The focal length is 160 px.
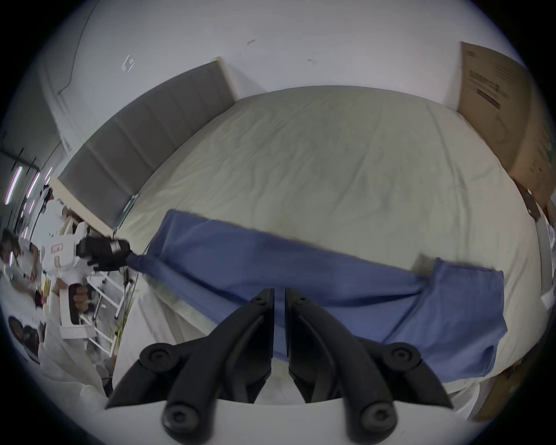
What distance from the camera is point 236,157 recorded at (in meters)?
0.42

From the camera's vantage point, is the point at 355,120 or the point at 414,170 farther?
the point at 355,120

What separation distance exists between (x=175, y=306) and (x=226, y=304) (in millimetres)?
113

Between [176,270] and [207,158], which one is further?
[207,158]

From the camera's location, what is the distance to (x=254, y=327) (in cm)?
6.5

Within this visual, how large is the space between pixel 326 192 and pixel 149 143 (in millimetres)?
777

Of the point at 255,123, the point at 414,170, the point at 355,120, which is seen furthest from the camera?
the point at 255,123

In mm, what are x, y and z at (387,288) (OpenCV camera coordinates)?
(139, 83, 168)

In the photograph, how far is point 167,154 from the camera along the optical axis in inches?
25.21

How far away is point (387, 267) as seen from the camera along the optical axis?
7.21 inches

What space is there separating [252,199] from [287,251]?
13.2 cm

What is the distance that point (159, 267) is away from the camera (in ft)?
0.86

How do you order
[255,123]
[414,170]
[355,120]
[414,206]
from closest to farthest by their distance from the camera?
[414,206] < [414,170] < [355,120] < [255,123]

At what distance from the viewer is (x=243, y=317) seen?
2.74 inches

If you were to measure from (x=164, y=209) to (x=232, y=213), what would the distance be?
0.24 m

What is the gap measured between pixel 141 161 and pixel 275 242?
730 millimetres

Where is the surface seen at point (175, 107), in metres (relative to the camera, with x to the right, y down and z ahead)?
(-0.513, -0.578, 0.587)

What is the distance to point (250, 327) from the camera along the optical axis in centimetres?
6.4

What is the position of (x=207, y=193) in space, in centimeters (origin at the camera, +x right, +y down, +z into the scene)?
(-16.5, -6.8, 36.1)

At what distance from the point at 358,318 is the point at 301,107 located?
671 mm

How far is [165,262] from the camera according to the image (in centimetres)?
27.4

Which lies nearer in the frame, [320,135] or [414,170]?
[414,170]

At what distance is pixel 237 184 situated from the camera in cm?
34.9
